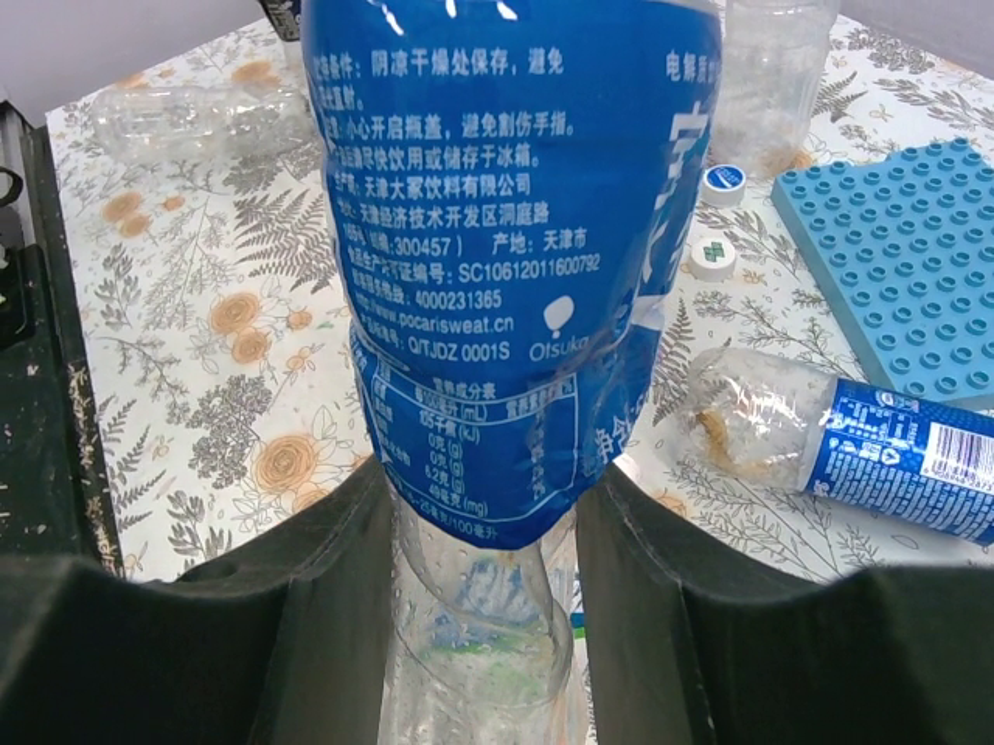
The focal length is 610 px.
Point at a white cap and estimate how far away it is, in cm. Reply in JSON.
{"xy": [722, 190], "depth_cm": 42.6}
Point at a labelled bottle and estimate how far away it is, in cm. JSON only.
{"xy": [771, 419], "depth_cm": 29.2}
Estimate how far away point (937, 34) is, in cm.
50.1
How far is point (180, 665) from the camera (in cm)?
4.8
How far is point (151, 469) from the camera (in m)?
0.392
